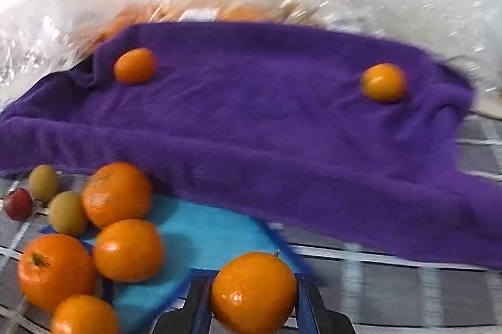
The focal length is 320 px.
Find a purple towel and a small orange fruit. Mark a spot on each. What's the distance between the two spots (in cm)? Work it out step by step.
Purple towel: at (254, 119), depth ~ 23.1 cm
Small orange fruit: at (254, 290), depth ~ 10.1 cm
Gap across the image ~ 8.9 cm
Depth gap = 23.1 - 10.1 = 13.0 cm
Distance = sqrt(gap across the image**2 + depth gap**2) = sqrt(8.9**2 + 13.0**2) = 15.8 cm
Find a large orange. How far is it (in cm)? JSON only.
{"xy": [117, 193], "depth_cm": 16.1}
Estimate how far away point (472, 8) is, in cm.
26.6
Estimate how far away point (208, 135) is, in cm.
22.1
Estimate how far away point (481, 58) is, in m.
0.29
